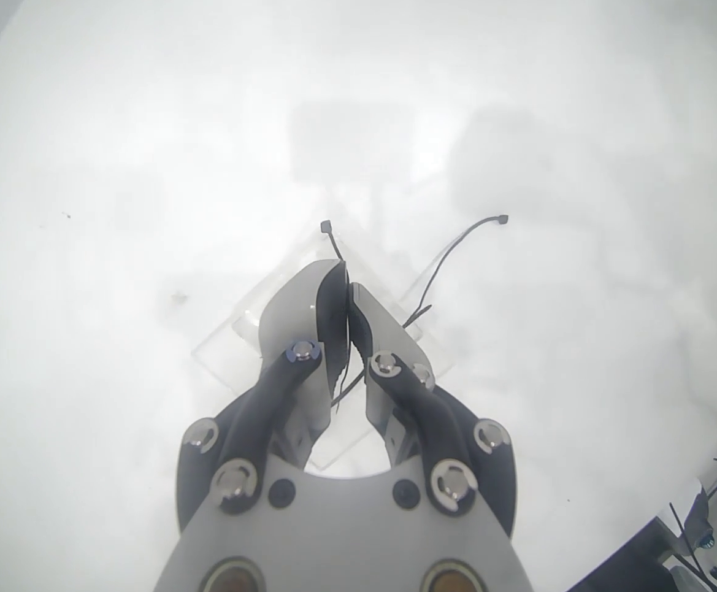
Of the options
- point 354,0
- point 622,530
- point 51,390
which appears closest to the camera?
point 354,0

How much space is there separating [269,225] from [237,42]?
0.328ft

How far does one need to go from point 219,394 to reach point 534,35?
11.40 inches

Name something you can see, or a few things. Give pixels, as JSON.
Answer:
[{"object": "black zip tie", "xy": [333, 244]}, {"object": "clear plastic plate", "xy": [231, 347]}]

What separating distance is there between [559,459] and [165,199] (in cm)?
32.2

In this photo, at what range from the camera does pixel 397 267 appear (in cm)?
17.9

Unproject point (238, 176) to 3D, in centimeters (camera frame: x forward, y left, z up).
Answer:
(16.3, 6.9, 6.8)

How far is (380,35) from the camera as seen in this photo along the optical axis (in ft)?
0.498

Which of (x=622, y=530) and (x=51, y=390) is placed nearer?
(x=51, y=390)

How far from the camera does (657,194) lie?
17.9cm

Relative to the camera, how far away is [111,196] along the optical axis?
161 millimetres

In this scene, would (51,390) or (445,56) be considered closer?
(445,56)

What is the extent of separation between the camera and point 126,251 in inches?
6.61

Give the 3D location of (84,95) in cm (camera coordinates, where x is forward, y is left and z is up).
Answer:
(14.7, 15.6, 11.4)

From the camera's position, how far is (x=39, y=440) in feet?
0.626

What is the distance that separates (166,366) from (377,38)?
9.16 inches

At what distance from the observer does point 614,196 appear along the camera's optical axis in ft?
0.583

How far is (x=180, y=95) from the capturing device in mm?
152
